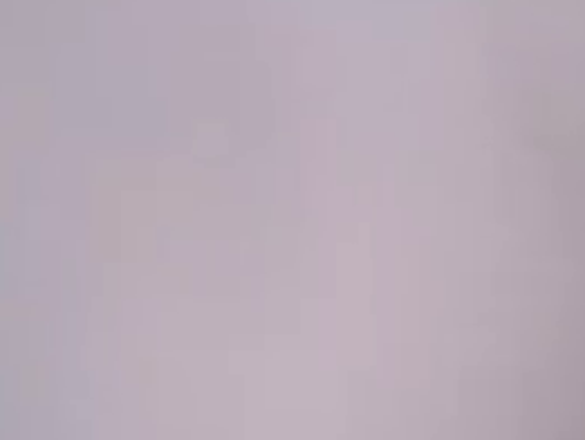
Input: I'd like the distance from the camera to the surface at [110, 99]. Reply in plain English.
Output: It's 27.5 centimetres away.
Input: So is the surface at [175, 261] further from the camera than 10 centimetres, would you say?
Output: Yes
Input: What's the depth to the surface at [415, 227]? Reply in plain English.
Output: 28.7 centimetres.
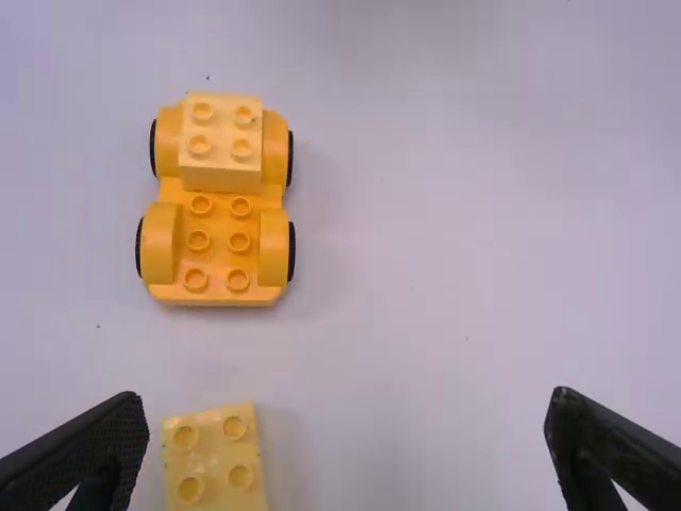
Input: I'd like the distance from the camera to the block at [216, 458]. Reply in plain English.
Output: It's 14.2 centimetres away.
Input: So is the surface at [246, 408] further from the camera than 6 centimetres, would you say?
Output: Yes
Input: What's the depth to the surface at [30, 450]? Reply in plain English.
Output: 6.7 centimetres.
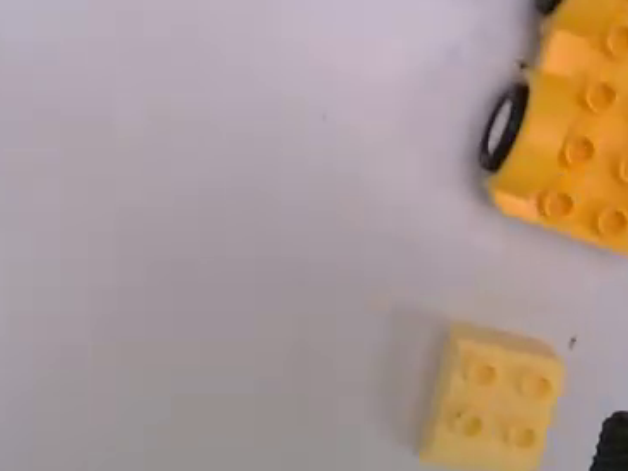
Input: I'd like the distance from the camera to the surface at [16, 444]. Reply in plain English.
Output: It's 23.7 centimetres away.
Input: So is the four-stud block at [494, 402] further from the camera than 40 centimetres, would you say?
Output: No
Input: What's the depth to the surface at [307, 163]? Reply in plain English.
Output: 21.8 centimetres.
